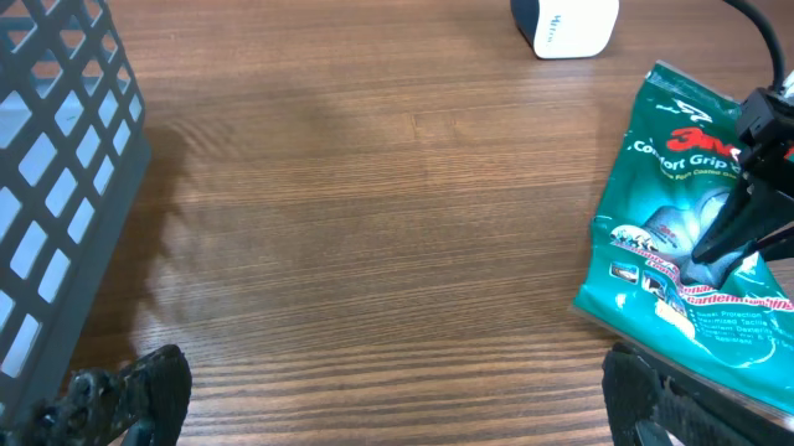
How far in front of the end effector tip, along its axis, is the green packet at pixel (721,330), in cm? 11.1
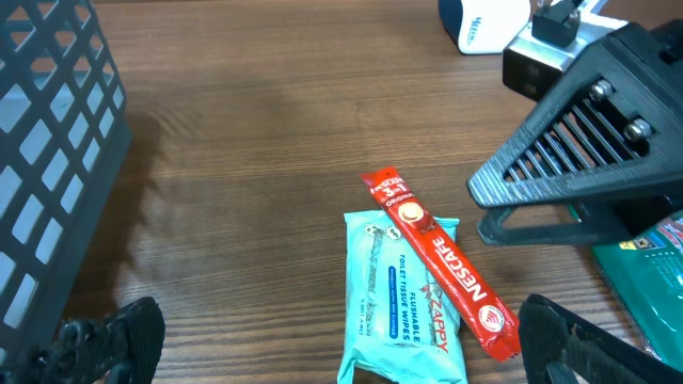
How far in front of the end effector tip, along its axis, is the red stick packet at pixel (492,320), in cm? 7.5
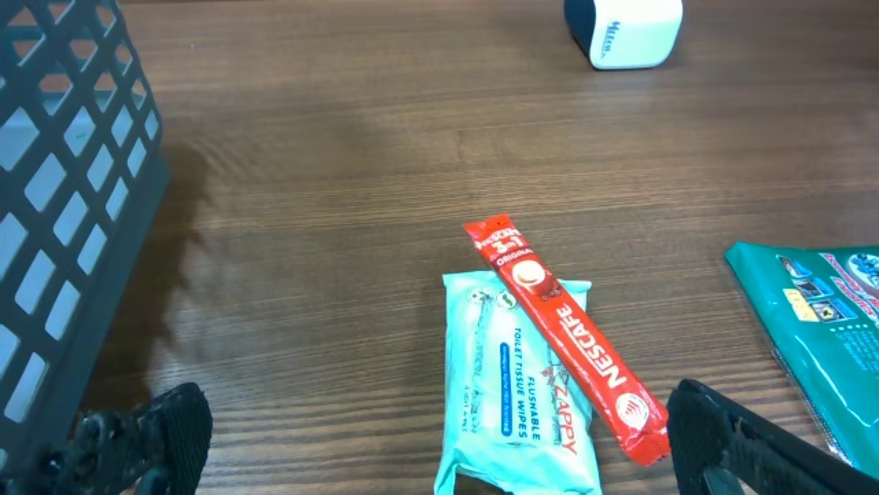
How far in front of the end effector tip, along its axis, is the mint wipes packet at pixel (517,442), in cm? 6.3
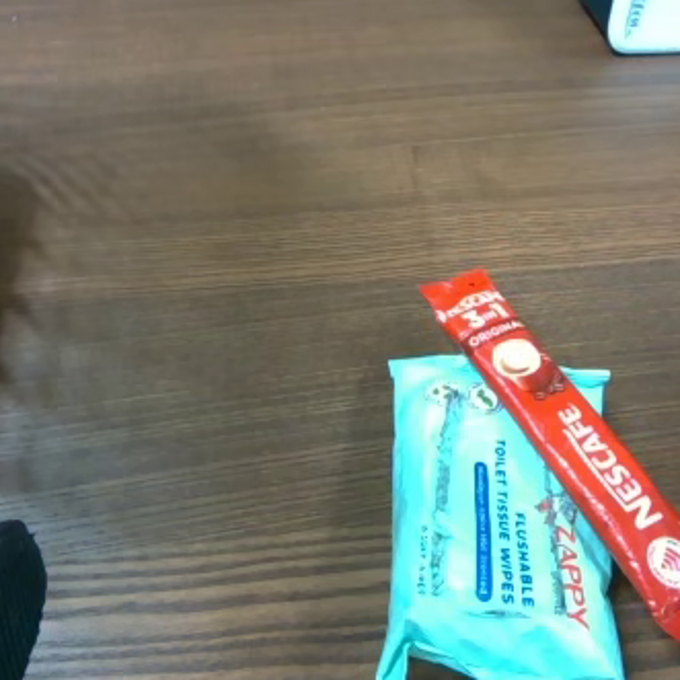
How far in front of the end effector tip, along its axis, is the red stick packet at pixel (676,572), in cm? 7.4
